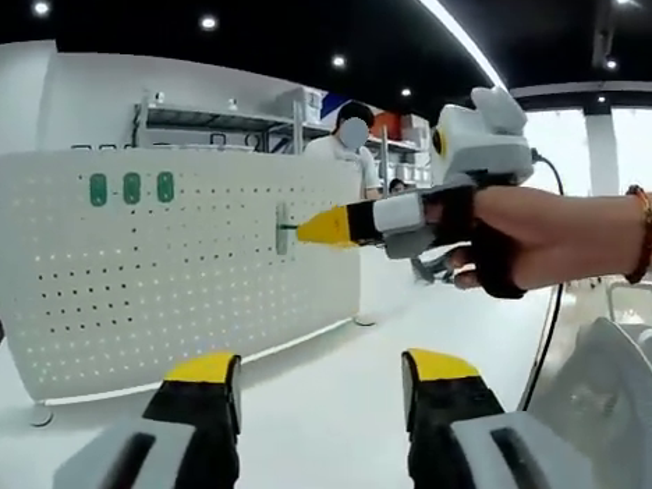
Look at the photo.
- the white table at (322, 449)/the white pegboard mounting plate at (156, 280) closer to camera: The white table
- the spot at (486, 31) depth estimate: 2.48 m
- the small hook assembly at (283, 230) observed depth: 0.24 m
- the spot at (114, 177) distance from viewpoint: 0.32 m
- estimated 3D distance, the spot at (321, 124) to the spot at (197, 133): 1.34 m
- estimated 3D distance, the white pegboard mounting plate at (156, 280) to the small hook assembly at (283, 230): 0.27 m
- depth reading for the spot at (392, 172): 4.28 m
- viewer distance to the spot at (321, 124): 3.05 m
